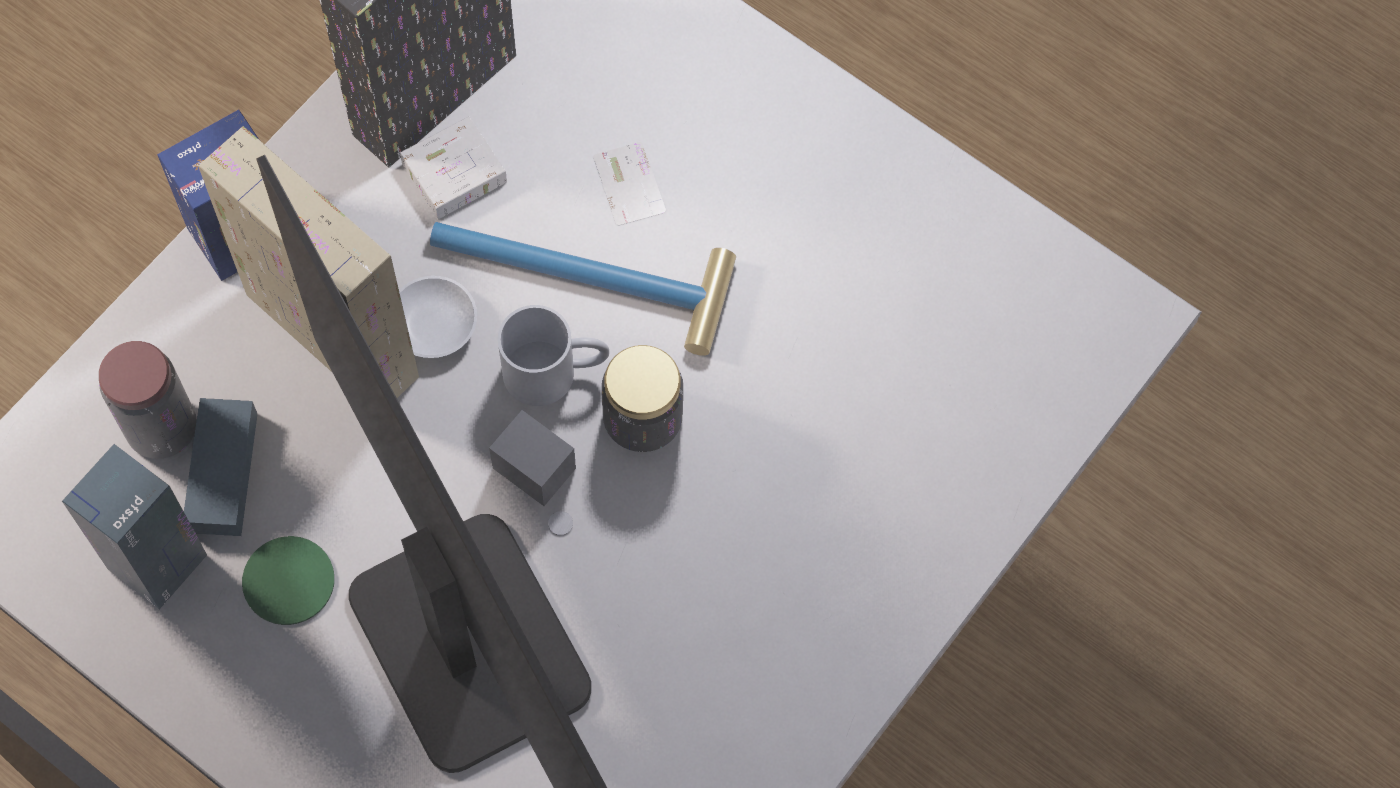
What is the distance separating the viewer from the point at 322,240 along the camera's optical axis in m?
2.166

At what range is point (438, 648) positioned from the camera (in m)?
2.297

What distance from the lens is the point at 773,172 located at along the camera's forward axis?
252.1 cm

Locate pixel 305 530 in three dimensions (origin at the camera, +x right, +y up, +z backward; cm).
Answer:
(-38.6, -13.4, -236.4)

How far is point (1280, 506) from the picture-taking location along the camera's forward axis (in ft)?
10.880

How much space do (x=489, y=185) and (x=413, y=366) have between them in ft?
0.732

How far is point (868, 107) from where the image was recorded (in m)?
2.552

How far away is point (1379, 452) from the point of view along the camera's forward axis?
10.987 feet

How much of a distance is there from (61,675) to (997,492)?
142.0cm

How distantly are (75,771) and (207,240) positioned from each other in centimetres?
59.3

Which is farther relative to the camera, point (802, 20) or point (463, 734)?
point (802, 20)

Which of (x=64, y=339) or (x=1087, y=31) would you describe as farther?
(x=1087, y=31)

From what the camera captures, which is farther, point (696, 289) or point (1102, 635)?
point (1102, 635)

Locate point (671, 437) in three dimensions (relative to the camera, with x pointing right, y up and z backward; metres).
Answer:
(-0.028, -0.043, -2.392)

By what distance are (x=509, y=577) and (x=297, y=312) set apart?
0.329 meters

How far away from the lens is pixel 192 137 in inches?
92.07

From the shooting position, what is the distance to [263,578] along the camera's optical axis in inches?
92.13
